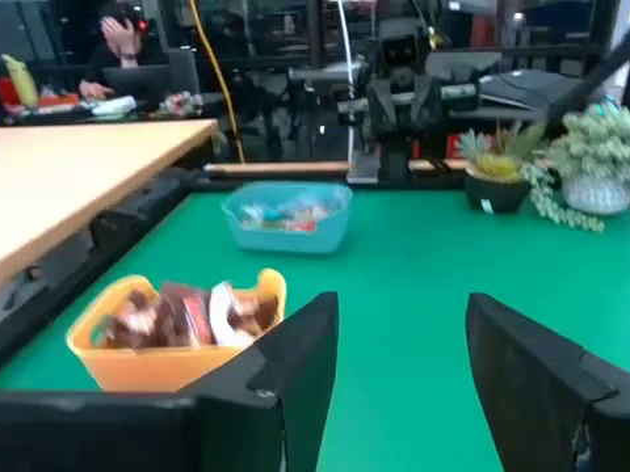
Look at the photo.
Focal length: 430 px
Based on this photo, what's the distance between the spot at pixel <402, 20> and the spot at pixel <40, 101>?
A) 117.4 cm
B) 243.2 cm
B
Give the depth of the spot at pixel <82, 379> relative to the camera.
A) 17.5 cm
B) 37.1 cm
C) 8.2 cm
B
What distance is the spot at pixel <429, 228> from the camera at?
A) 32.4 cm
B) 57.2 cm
B
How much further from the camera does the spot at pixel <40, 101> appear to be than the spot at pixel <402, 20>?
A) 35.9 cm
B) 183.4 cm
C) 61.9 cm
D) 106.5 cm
B
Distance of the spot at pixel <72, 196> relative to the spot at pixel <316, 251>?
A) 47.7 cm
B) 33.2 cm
A
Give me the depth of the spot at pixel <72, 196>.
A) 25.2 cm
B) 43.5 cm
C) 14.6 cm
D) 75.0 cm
D
